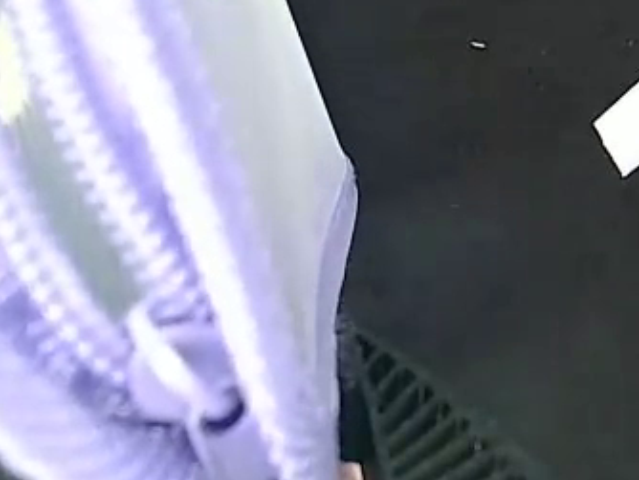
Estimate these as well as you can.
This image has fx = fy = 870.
### please estimate depth for the spot at pixel <618, 255>
Give it in centimetres.
about 28.2 cm

### Depth to the spot at pixel <446, 54>, please. Give it in centimetres.
about 26.7 cm

### Determine whether the spot at pixel <594, 148> is positioned at a distance of less than 52 cm from the camera. Yes or no?
yes

### How far is the spot at pixel <437, 77> from me, looking through this camera (centimetres)?
about 26.8 cm

### Estimate depth: the spot at pixel <479, 33>. Give it in centimetres.
about 26.7 cm

